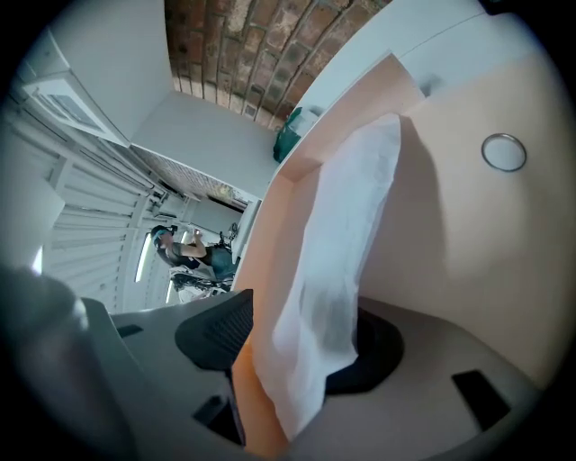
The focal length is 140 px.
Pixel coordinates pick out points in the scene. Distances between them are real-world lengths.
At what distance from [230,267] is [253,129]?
112.4 cm

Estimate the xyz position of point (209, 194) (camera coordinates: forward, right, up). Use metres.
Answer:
(2.113, -1.367, 0.555)

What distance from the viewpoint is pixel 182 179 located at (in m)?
1.664

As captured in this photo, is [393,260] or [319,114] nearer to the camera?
[393,260]

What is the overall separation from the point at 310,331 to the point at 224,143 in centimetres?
46.6

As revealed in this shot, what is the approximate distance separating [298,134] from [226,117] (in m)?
0.276

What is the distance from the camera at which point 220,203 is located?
2264mm

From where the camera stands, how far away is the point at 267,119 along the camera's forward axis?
43.5 centimetres

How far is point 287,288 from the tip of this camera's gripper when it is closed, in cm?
5.7

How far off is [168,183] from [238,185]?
3.100m

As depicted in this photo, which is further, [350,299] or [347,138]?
[347,138]

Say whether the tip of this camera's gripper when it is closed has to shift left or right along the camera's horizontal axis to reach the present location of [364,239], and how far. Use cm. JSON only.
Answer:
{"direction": "right", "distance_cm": 6.5}

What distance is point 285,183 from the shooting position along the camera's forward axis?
19.6 centimetres

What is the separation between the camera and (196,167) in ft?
1.031

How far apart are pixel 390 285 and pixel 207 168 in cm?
43.4

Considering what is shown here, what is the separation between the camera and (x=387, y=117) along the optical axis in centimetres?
9.0

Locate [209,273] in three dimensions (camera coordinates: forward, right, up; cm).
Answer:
(102.9, -67.7, -39.2)

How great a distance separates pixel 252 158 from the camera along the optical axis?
0.379m

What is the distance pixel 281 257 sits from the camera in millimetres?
181

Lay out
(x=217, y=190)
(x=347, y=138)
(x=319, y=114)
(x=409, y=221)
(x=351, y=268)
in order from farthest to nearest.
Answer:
(x=217, y=190) → (x=319, y=114) → (x=347, y=138) → (x=351, y=268) → (x=409, y=221)

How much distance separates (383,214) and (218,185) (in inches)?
66.80

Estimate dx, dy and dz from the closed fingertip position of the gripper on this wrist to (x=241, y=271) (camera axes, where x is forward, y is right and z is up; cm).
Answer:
(4.4, -4.8, 0.1)

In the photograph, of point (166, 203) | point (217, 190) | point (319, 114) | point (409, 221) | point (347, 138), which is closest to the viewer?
point (409, 221)

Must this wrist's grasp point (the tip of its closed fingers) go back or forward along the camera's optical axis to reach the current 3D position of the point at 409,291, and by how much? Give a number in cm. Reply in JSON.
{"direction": "back", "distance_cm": 5.1}

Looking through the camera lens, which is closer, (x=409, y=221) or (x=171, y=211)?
(x=409, y=221)

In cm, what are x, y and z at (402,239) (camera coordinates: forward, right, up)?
(7.0, 7.1, -0.8)

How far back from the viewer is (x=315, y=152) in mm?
161
